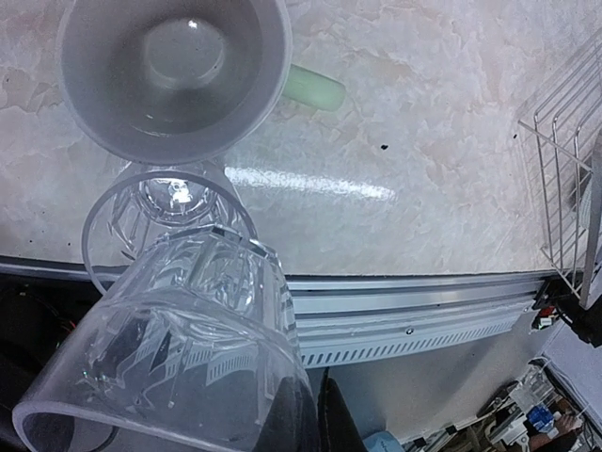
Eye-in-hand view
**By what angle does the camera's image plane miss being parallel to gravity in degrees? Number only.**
56

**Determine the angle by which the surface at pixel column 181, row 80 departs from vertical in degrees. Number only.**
83

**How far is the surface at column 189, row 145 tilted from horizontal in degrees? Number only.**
84

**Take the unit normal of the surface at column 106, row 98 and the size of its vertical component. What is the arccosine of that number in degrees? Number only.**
86

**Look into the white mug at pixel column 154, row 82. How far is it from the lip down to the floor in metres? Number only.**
0.101

